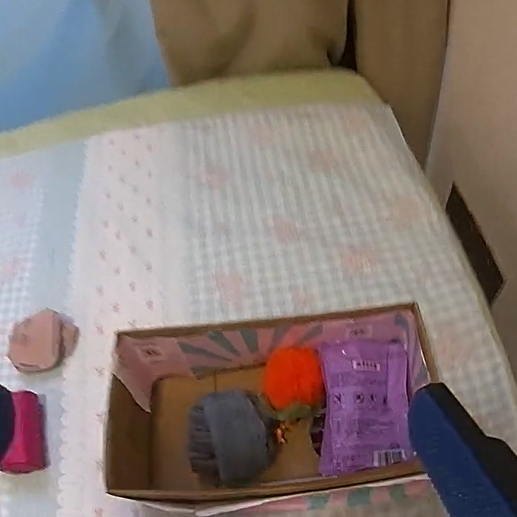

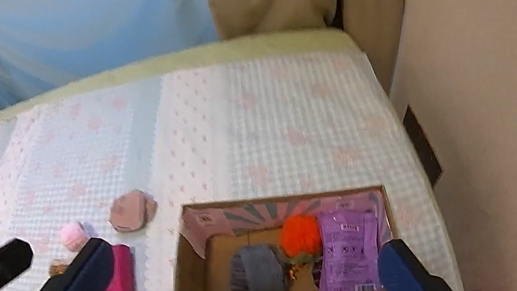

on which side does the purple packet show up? right
